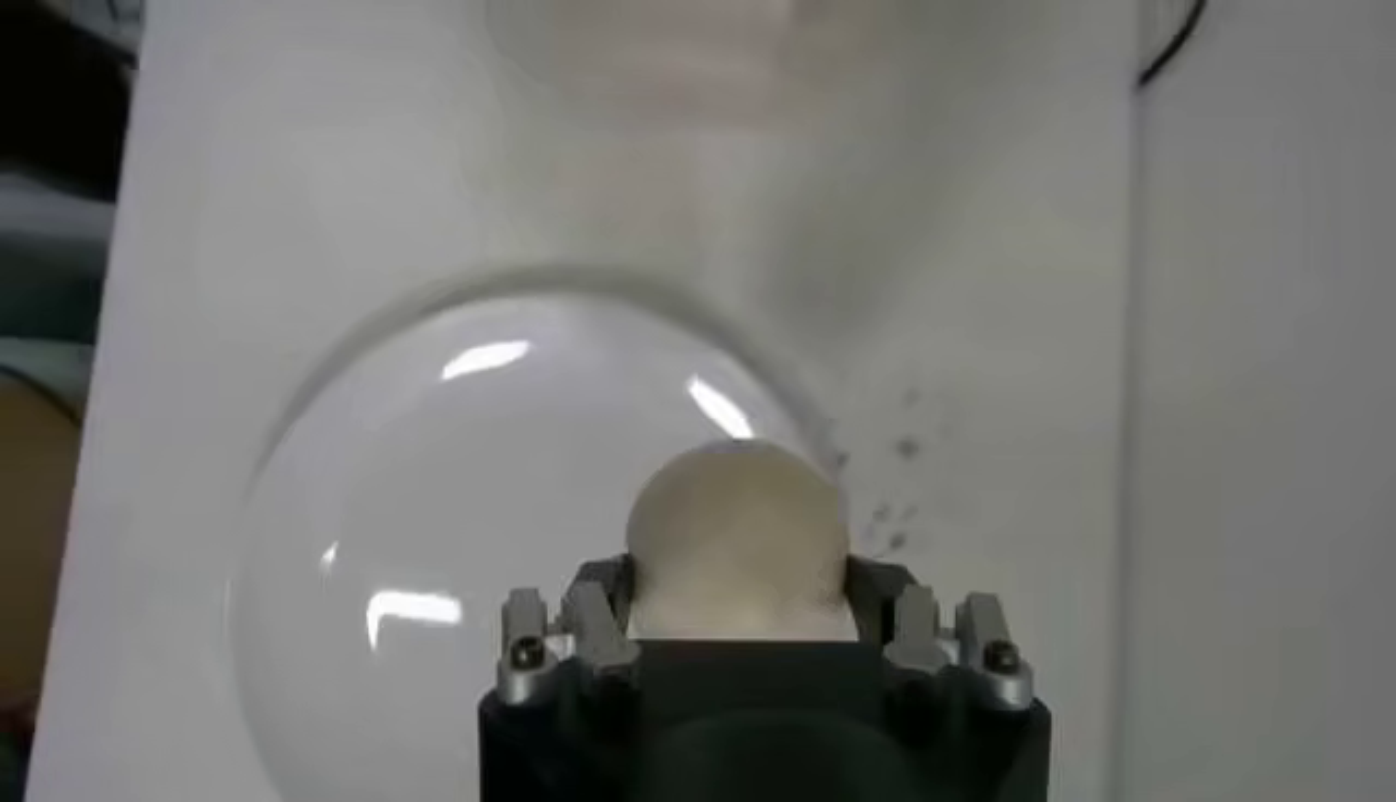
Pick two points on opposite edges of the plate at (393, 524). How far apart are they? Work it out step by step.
Actual span ≈ 28.2 cm
Edges: (260, 738), (660, 317)
Span in the image = sqrt((660 - 260)^2 + (738 - 317)^2) = 581 px
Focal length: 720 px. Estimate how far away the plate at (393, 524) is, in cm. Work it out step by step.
Depth = focal length * actual span / span in the image = 720 * 28.2 / 581 = 34.9 cm
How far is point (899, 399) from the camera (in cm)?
40.2
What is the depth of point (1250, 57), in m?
0.441
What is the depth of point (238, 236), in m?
0.352
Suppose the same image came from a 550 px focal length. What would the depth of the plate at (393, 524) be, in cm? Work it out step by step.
Depth = focal length * actual span / span in the image = 550 * 28.2 / 581 = 26.7 cm
